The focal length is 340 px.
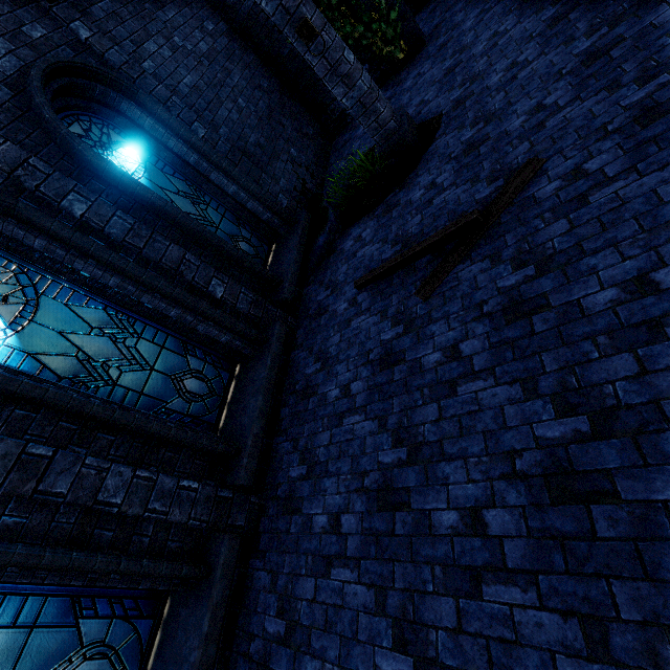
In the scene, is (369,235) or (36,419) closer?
(36,419)

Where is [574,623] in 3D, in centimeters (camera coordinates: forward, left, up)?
(191, -136, -164)

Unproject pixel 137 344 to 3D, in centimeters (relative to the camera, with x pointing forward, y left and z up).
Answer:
(450, 265, -13)

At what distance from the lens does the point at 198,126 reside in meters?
6.19

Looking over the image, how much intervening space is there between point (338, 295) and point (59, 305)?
3.73m

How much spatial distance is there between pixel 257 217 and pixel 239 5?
5779 millimetres

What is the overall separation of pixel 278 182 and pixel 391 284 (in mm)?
4364

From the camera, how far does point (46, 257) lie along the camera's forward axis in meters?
4.03

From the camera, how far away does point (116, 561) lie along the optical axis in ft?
10.0

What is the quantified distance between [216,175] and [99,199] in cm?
228

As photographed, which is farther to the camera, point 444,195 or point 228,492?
point 444,195

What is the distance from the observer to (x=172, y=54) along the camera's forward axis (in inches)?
255

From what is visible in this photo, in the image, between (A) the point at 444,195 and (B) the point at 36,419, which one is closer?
(B) the point at 36,419

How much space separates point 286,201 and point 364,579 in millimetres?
6783

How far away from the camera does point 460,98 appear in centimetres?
570

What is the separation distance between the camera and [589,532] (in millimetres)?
2035

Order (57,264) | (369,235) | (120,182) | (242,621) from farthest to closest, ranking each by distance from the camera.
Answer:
(369,235)
(120,182)
(57,264)
(242,621)

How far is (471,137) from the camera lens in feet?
16.1

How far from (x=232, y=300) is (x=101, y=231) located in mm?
1883

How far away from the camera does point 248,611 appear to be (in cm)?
376

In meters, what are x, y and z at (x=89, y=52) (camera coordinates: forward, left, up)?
(5.17, 3.79, 4.35)

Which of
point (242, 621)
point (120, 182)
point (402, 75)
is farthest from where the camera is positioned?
point (402, 75)

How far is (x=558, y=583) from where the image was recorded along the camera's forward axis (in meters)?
2.03
